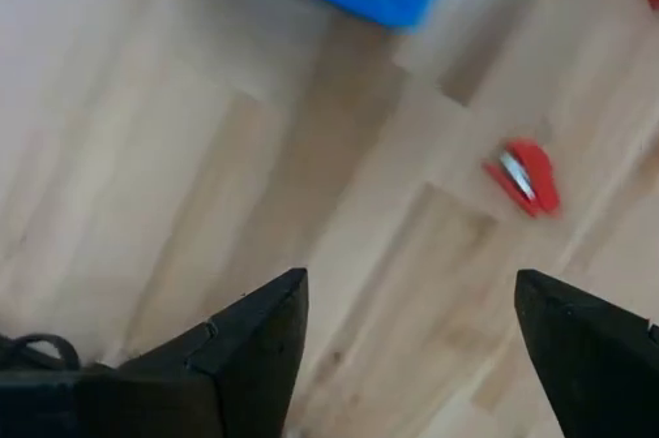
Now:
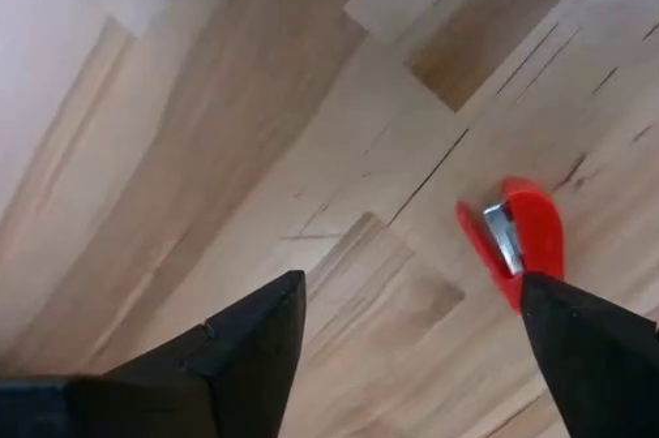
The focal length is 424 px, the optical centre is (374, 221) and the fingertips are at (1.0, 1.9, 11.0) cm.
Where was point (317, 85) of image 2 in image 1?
[377, 120]
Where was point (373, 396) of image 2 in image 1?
[451, 309]
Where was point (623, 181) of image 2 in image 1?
[577, 123]
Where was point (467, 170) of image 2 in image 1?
[482, 138]
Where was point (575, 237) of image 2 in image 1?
[557, 165]
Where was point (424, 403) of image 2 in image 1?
[487, 305]
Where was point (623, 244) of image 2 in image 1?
[585, 162]
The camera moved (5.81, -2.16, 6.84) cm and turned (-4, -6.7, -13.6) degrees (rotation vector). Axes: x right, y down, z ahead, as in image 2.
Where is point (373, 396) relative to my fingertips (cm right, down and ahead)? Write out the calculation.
Same point in image 1: (451, 309)
Lens distortion: small
Corrected for the turn = (451, 309) rotated by (4, 6.7, 13.6) degrees = (482, 302)
Disparity in x = 482 - 373 = 109 px
Pixels from centre = 482 - 374 = 108 px
Depth = (focal length × move right - pixels from centre × move ahead) / disparity = (424 × 5.81 - 108 × 6.84) / 109 = (2463.44 - 738.72) / 109 = 1724.72 / 109 = 15.8 cm
Right of the camera = (x - centre x) × depth / focal length = (373 - 374) × 15.8 / 424 = 0.0 cm
Down from the camera = (y - centre y) × depth / focal length = (396 - 221) × 15.8 / 424 = 6.5 cm
Offset = (right, down, depth) - fingertips = (0.0, 6.5, 15.8) - (1.0, 1.9, 11.0) = (-1.0, 4.6, 4.8) cm
Would the fingertips close on that exact spot? no
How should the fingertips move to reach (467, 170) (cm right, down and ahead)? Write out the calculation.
Same point in image 1: (482, 138)
Lens distortion: small
Corrected for the turn = (482, 138) rotated by (4, 6.7, 13.6) degrees = (560, 139)
Disparity in x = 560 - 467 = 93 px
Pixels from centre = 560 - 374 = 186 px
Depth = (focal length × move right - pixels from centre × move ahead) / disparity = (424 × 5.81 - 186 × 6.84) / 93 = (2463.44 - 1272.24) / 93 = 1191.2 / 93 = 12.8 cm
Right of the camera = (x - centre x) × depth / focal length = (467 - 374) × 12.8 / 424 = 2.8 cm
Down from the camera = (y - centre y) × depth / focal length = (170 - 221) × 12.8 / 424 = -1.5 cm
Offset = (right, down, depth) - fingertips = (2.8, -1.5, 12.8) - (1.0, 1.9, 11.0) = (1.8, -3.4, 1.8) cm
Would the fingertips close on that exact spot? no
